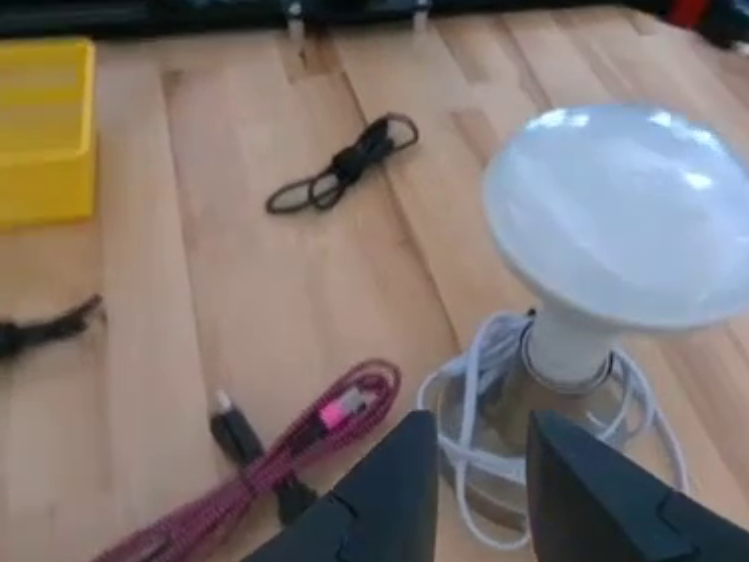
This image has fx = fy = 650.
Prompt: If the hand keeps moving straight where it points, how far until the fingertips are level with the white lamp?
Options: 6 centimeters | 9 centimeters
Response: 9 centimeters

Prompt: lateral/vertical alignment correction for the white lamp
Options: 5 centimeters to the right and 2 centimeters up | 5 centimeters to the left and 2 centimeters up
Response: 5 centimeters to the right and 2 centimeters up

